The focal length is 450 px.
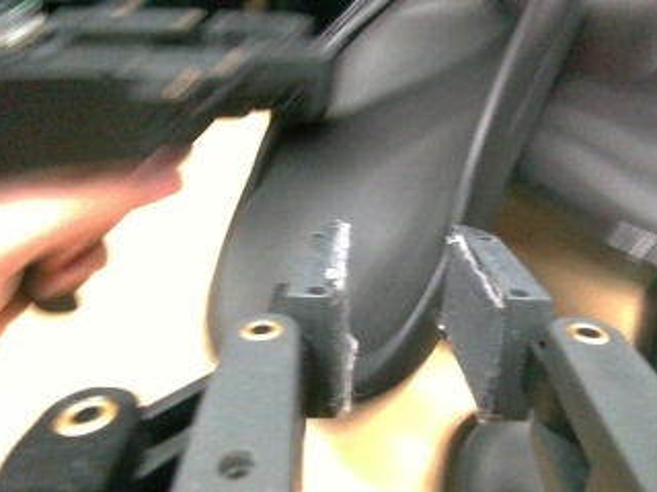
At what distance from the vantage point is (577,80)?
214mm

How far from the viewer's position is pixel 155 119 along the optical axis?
0.119 meters

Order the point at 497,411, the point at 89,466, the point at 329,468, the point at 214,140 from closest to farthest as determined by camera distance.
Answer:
1. the point at 89,466
2. the point at 497,411
3. the point at 329,468
4. the point at 214,140

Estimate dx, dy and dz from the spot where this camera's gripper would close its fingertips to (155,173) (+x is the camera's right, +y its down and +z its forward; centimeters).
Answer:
(-6.8, -2.8, 2.3)

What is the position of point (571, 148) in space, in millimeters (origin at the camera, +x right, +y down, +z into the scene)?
(112, -45, 196)

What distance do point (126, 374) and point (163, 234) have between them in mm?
131

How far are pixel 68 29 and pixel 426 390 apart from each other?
0.219 m

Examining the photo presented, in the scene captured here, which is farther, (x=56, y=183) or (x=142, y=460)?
(x=56, y=183)

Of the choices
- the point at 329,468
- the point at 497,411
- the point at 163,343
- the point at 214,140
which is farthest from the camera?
the point at 214,140

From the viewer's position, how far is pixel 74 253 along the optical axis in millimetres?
157

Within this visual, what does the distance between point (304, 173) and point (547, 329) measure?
13.1cm

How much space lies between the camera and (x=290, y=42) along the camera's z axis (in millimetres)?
172

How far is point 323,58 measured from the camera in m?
0.156

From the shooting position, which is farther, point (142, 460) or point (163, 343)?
point (163, 343)

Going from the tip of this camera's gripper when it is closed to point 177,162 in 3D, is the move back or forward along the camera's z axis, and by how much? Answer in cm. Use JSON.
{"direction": "forward", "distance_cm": 2.4}

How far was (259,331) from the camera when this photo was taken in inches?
2.85

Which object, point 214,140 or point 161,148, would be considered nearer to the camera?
point 161,148

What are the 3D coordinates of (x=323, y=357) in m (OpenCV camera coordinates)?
(-0.001, 0.019, 0.078)

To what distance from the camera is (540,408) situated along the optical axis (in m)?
0.069

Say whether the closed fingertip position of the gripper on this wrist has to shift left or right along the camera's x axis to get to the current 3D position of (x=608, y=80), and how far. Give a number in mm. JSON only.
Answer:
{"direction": "right", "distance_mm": 121}

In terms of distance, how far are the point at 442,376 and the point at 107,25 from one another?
0.220 m

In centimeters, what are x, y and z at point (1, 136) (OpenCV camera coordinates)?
(-7.7, -2.6, 11.1)

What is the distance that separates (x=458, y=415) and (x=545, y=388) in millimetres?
174

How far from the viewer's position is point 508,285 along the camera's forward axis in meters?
0.075

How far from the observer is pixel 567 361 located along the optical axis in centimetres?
6.0

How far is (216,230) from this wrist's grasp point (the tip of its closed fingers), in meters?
0.274
